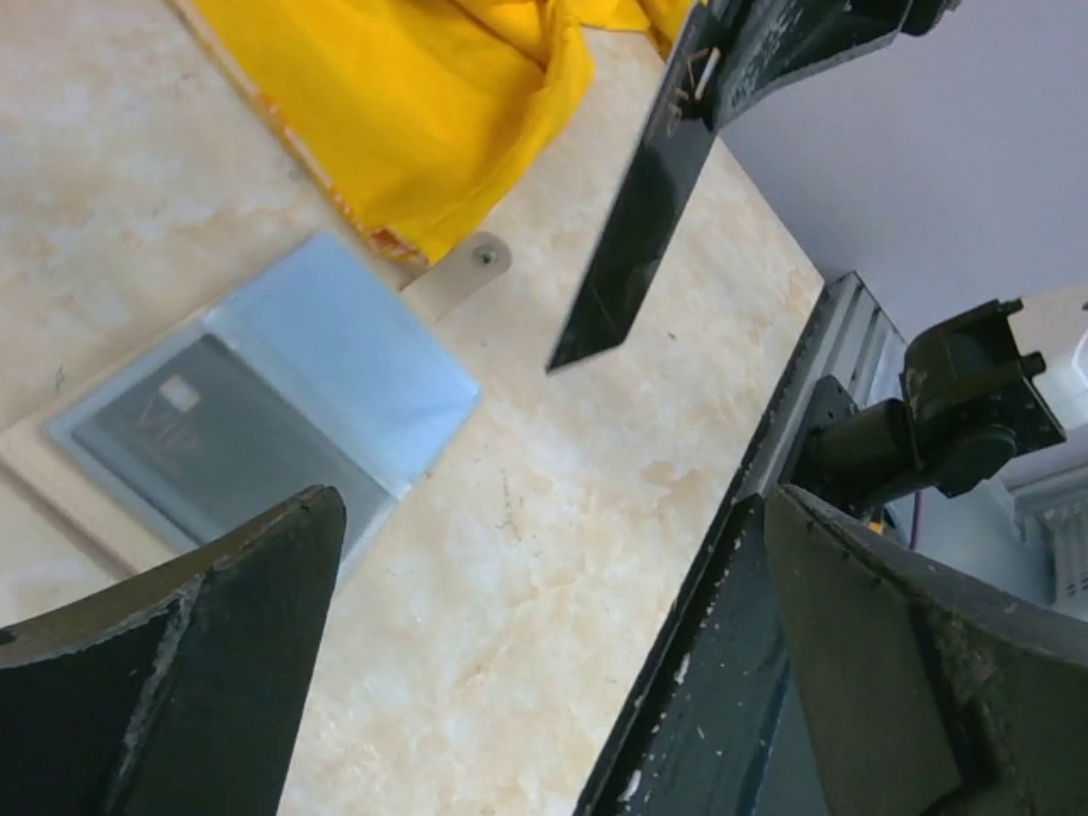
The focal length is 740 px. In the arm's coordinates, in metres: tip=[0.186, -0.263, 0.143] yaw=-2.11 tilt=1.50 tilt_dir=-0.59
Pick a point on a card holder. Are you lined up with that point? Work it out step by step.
Card holder: pixel (56, 495)
Where the gripper would land if lowered vertically: (308, 657)
Offset right in the image ≈ -0.084 m
Offset up in the image ≈ 0.027 m
Image right, in the arm's axes = (cos(yaw), sin(yaw)) = (cos(-2.11), sin(-2.11)) = (-0.513, -0.858)
Image up, in the arm's axes = (-sin(yaw), cos(yaw)) = (0.858, -0.513)
Move = offset right × image right + offset up × image up = -0.084 × (-0.513, -0.858) + 0.027 × (0.858, -0.513) = (0.066, 0.058) m
Target = tip + move = (0.186, -0.263) + (0.066, 0.058) = (0.252, -0.205) m
Distance to move = √(0.066² + 0.058²) = 0.088 m
Lined up (within 0.02 m)? 0.088 ≥ 0.02, so no
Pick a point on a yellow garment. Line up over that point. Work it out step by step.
Yellow garment: pixel (415, 102)
Where the gripper would land if lowered vertically: (308, 657)
Offset right in the image ≈ -0.008 m (measured in the arm's xy plane; from this camera angle, the point appears right of the landing spot)
Offset up in the image ≈ 0.275 m
Image right, in the arm's axes = (cos(yaw), sin(yaw)) = (cos(-2.11), sin(-2.11)) = (-0.513, -0.858)
Image up, in the arm's axes = (-sin(yaw), cos(yaw)) = (0.858, -0.513)
Move = offset right × image right + offset up × image up = -0.008 × (-0.513, -0.858) + 0.275 × (0.858, -0.513) = (0.240, -0.134) m
Target = tip + move = (0.186, -0.263) + (0.240, -0.134) = (0.426, -0.397) m
Distance to move = √(0.240² + (-0.134)²) = 0.275 m
Lined up already (within 0.02 m)? 0.275 ≥ 0.02, so no
